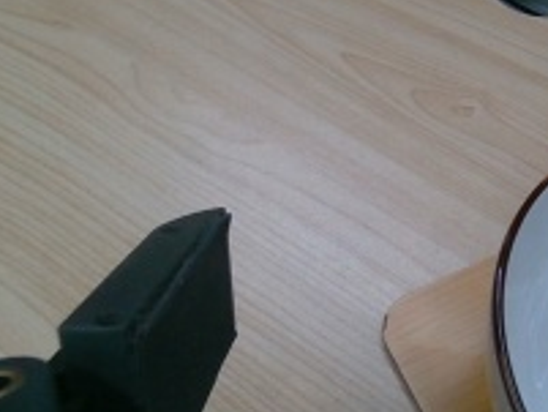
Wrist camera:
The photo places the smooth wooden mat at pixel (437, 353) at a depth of 17.8 centimeters.
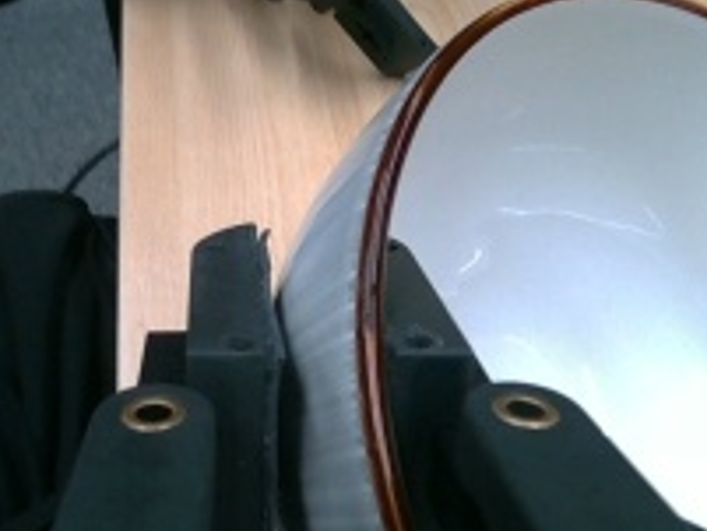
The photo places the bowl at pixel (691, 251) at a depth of 18.2 centimeters.
